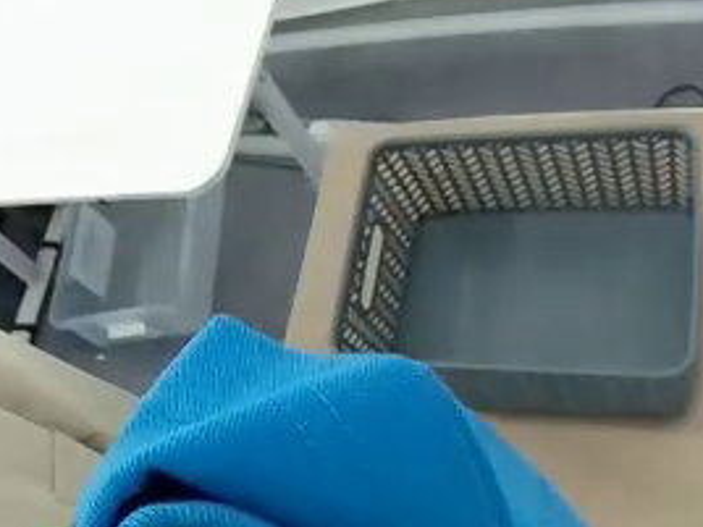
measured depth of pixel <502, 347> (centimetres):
88
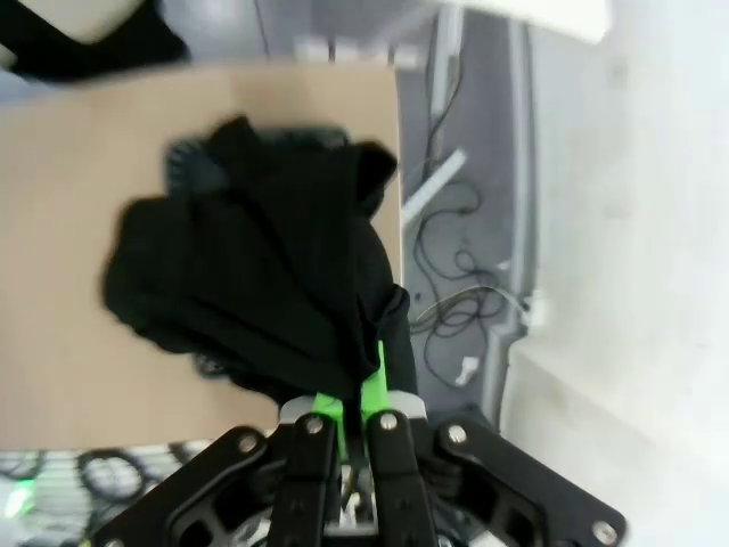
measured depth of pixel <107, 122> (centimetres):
48
